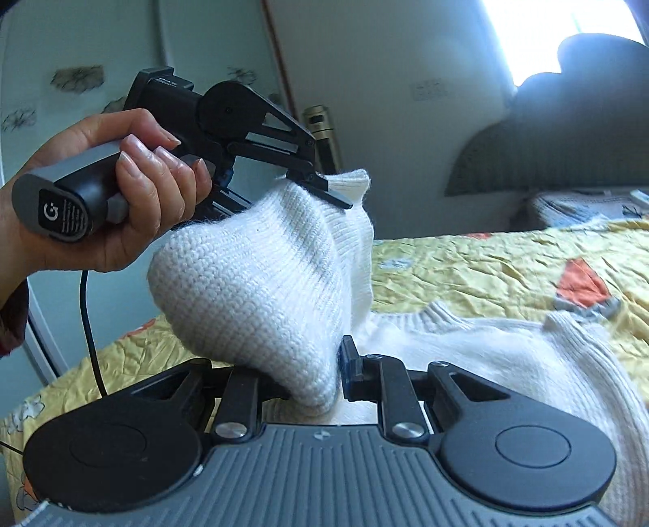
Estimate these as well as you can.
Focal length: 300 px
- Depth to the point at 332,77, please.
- 1.355 m
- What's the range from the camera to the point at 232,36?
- 1.105 m
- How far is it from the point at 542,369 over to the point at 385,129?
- 1.389 m
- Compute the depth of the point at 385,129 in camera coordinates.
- 1.341 m
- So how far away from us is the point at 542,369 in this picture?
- 0.198 m
